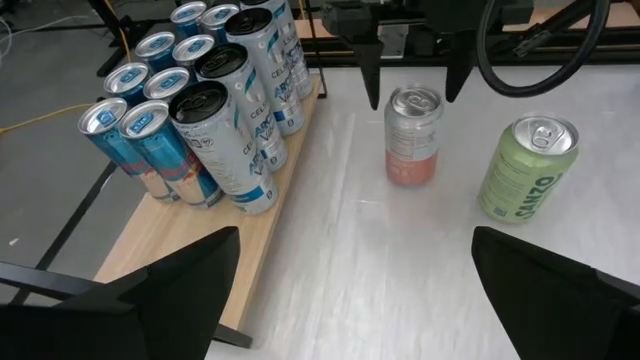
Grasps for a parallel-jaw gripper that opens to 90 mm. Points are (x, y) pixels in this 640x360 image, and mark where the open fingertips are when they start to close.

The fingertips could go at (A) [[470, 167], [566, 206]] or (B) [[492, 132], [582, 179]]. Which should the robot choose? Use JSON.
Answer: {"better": "B", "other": "slips"}

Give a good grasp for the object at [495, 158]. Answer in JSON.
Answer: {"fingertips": [[487, 140], [581, 175]]}

